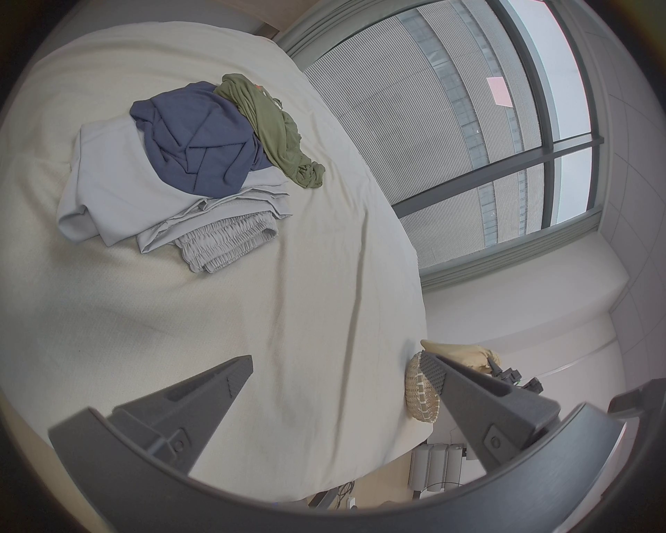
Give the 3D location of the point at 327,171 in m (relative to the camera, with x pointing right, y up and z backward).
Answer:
(-0.019, 0.292, -0.509)

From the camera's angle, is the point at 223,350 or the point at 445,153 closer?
the point at 223,350

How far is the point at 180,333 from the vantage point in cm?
13.8

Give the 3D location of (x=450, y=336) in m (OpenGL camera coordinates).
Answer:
(1.271, -0.748, -1.668)

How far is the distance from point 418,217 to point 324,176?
1399 millimetres

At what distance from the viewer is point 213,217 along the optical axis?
0.565ft

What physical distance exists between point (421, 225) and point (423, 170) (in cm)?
53.3

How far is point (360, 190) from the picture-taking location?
72.1 centimetres

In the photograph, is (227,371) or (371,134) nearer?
(227,371)

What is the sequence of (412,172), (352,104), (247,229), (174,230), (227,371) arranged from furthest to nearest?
(412,172) > (352,104) > (247,229) > (174,230) > (227,371)

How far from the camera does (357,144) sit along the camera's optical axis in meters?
1.27

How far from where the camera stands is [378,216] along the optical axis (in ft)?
2.75

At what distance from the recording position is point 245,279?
0.716 ft

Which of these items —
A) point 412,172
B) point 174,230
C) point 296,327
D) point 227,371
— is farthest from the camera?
point 412,172

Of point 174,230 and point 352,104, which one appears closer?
point 174,230

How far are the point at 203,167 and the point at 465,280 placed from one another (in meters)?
2.44

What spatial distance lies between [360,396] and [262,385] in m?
0.24

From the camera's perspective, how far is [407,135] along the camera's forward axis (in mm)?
1145

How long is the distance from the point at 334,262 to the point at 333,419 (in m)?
0.31

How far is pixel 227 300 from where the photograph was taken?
191 millimetres

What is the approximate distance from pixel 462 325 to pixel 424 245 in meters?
0.97

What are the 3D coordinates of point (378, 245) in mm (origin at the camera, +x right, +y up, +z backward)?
(177, 87, -690)

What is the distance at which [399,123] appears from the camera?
1.09 meters
